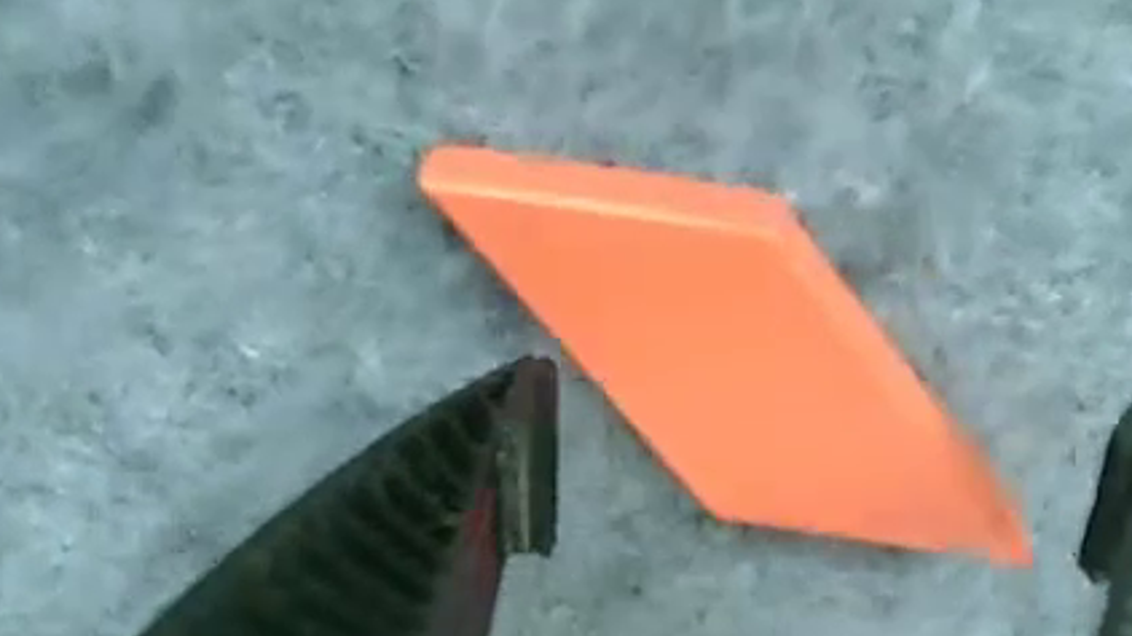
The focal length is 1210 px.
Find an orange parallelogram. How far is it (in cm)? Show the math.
Pixel: (690, 293)
Endpoints: (642, 433), (830, 265)
Apparent size = √((830 − 642)² + (433 − 265)²) = 252 px
True size ≈ 2.7 cm
Depth = focal length × true size / apparent size = 1210 × 2.7 / 252 = 13.0 cm
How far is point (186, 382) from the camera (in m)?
0.13
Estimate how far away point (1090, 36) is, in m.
0.12
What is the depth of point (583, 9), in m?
0.12
